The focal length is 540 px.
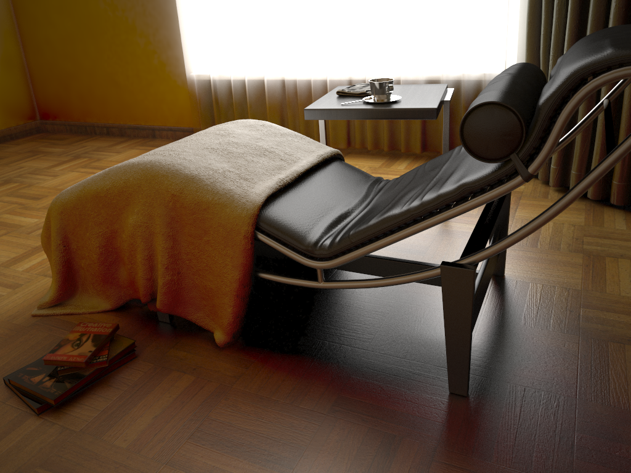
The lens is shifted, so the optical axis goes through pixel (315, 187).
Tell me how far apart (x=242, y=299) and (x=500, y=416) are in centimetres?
70

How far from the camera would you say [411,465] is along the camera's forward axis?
112cm

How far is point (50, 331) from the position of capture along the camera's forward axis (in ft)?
5.53

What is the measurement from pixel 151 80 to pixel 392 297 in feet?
9.27

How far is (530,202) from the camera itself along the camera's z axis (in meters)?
2.39

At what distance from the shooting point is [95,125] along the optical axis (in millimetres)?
4286

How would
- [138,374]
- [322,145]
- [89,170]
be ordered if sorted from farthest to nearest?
[89,170] → [322,145] → [138,374]

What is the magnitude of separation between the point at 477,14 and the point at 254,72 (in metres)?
1.38

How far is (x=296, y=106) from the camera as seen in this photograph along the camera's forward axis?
11.1 feet

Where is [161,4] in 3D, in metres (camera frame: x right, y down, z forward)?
(-1.03, -1.23, 3.64)

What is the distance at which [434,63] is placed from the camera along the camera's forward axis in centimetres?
293

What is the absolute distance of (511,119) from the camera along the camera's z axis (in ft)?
3.52

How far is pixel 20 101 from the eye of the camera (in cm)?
440

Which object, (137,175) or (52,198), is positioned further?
(52,198)

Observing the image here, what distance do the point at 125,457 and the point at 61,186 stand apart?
224 centimetres

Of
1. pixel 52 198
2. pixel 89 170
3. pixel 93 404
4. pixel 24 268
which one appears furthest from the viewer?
pixel 89 170

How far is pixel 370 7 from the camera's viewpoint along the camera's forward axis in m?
2.95

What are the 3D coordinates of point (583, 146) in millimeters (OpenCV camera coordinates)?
(1143, -174, 2324)

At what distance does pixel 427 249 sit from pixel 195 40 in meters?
2.23

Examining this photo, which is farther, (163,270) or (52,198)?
(52,198)

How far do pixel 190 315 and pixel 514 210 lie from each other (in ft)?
4.75

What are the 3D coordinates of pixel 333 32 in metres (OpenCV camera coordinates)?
(0.10, -0.88, 3.08)

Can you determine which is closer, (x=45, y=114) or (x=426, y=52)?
(x=426, y=52)
